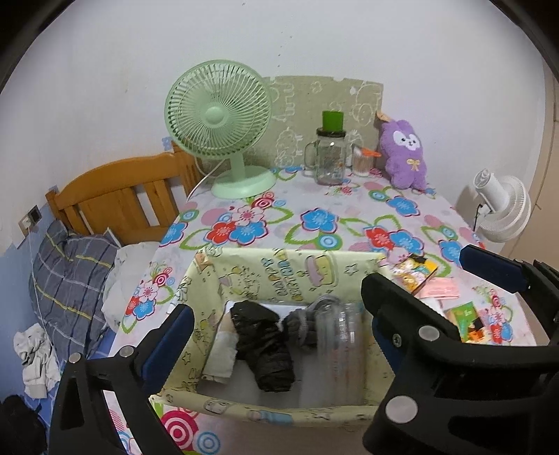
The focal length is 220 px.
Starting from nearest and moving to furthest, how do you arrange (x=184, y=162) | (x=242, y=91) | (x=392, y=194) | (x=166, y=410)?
(x=166, y=410) → (x=242, y=91) → (x=392, y=194) → (x=184, y=162)

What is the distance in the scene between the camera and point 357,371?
0.167m

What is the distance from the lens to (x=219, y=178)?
0.547 meters

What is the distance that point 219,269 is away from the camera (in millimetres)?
232

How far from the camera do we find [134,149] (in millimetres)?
550

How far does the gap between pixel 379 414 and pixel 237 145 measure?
452mm

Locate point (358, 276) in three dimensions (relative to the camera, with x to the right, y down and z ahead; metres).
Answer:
(0.081, 0.033, 0.213)

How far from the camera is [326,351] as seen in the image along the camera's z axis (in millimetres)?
181

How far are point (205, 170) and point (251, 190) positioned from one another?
246 millimetres

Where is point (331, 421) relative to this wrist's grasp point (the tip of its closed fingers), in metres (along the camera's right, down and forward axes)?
(0.030, 0.071, -0.036)

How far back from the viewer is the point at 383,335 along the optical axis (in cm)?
6.5

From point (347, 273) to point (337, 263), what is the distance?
1.7 centimetres

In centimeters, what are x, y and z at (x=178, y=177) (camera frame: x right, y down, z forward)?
(-34.6, -22.4, 63.3)

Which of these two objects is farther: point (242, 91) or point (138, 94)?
point (138, 94)

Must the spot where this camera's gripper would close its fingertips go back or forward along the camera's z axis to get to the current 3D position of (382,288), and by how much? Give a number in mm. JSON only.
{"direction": "back", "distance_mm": 52}

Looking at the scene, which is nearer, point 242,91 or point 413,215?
point 242,91

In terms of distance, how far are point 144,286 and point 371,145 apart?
689mm

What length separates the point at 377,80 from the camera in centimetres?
43.7

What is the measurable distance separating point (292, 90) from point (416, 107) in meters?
0.395

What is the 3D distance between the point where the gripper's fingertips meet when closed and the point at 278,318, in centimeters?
10.7

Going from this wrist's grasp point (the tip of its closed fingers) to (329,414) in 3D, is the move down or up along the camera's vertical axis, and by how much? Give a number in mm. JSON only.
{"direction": "down", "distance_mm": 69}

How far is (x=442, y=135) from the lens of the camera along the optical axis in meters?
0.517

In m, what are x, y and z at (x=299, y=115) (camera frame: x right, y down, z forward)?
(0.051, -0.366, 0.530)

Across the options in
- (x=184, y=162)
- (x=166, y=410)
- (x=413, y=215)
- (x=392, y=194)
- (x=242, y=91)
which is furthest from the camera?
(x=184, y=162)

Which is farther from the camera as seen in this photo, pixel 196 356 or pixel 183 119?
pixel 183 119

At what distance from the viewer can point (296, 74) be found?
0.446 meters

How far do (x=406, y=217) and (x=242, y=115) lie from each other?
39.1 centimetres
